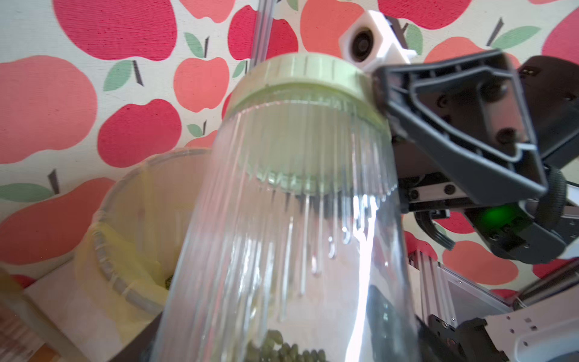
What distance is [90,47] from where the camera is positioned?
314 millimetres

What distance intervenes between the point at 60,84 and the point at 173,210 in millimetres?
242

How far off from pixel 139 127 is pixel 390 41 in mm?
491

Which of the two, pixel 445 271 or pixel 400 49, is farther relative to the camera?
pixel 445 271

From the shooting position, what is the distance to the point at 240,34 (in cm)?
57.5

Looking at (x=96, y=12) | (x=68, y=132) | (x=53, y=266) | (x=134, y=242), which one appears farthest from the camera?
(x=53, y=266)

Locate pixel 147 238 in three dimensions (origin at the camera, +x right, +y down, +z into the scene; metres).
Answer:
(-0.191, 0.079, 0.279)

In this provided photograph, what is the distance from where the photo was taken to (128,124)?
0.412 m

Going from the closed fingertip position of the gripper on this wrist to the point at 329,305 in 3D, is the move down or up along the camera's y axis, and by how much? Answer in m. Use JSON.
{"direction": "up", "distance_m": 0.019}

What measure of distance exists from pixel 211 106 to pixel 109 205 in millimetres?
445

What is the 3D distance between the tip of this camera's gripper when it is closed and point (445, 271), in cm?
81.1

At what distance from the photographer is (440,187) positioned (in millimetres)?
118

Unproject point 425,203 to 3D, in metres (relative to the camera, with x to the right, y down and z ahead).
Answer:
(0.087, 0.015, 0.126)

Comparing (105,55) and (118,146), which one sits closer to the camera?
(105,55)

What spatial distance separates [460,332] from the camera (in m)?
0.392

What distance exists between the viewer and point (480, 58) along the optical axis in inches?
3.00

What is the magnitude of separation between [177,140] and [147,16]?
0.252m

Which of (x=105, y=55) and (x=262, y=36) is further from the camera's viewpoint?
(x=262, y=36)

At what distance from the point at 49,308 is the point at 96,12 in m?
0.453

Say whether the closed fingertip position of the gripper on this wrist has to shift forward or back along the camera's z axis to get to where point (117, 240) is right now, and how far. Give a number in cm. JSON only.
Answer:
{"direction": "forward", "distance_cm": 11.9}

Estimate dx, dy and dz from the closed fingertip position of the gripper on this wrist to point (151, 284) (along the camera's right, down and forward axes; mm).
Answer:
(-115, 35, 78)

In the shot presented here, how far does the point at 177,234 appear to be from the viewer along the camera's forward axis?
1.105 ft

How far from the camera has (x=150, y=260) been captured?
296mm

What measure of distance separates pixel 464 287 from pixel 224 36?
99.2 centimetres

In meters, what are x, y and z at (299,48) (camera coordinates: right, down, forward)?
(0.041, -0.360, 0.604)

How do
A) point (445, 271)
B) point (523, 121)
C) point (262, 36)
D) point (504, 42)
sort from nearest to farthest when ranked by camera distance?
point (523, 121), point (504, 42), point (262, 36), point (445, 271)

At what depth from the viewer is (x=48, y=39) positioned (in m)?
0.273
